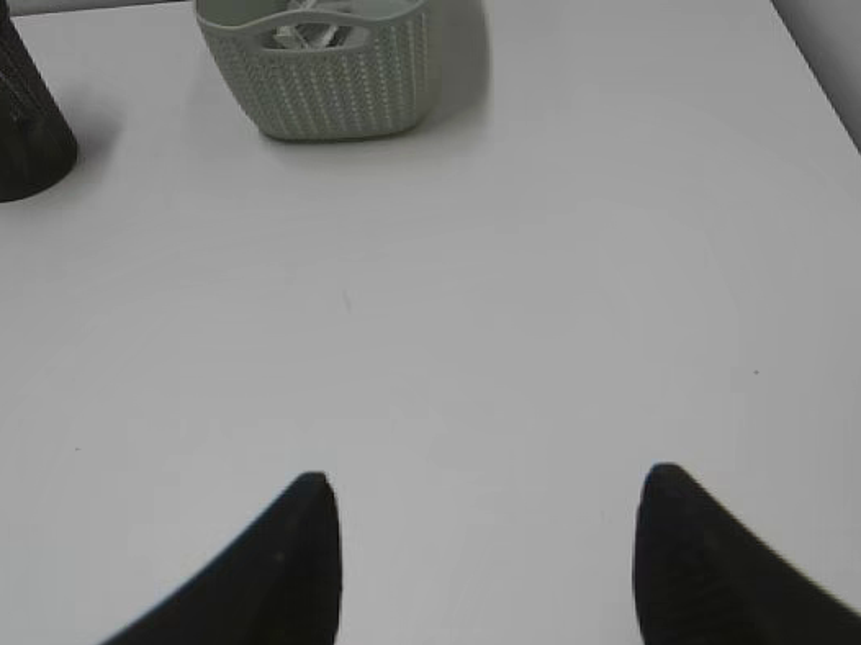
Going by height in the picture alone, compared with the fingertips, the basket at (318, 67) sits higher.
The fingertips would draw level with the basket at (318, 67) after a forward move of 40.7 cm.
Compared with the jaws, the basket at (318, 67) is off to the left.
